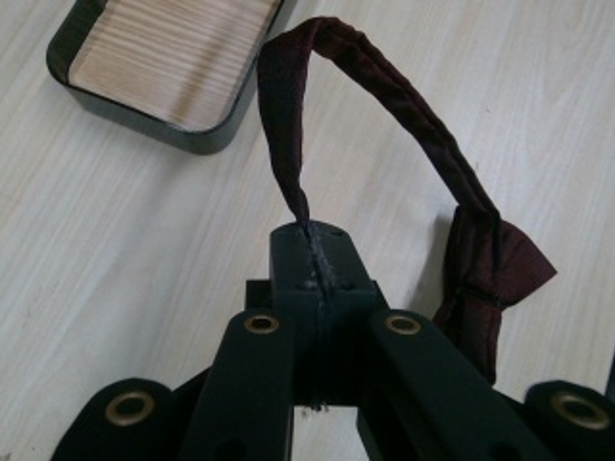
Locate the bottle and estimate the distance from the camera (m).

This photo doesn't show any bottle.

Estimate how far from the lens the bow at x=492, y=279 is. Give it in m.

The camera sees the bow at x=492, y=279 at a depth of 0.217 m.

